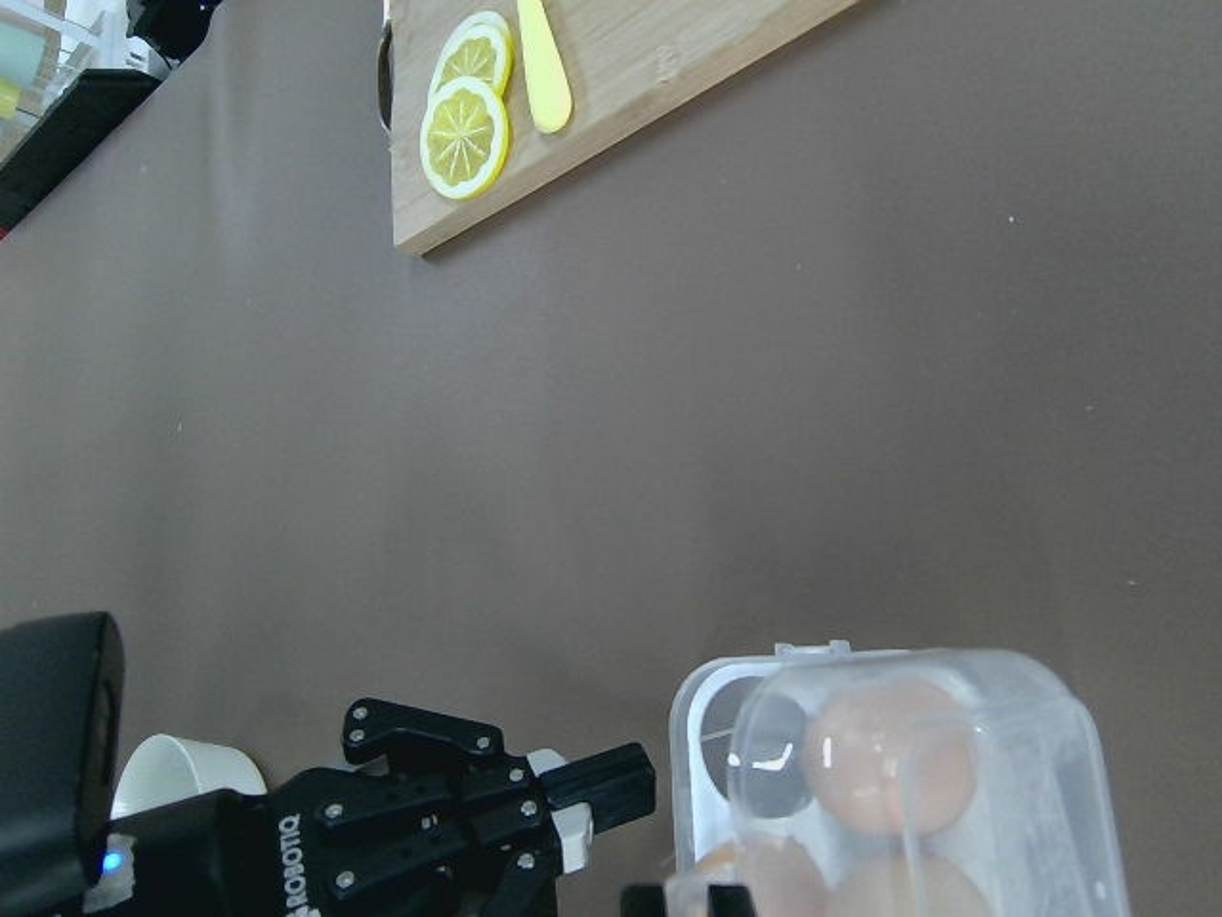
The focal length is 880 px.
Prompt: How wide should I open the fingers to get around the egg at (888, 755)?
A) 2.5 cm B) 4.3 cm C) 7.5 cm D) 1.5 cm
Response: B) 4.3 cm

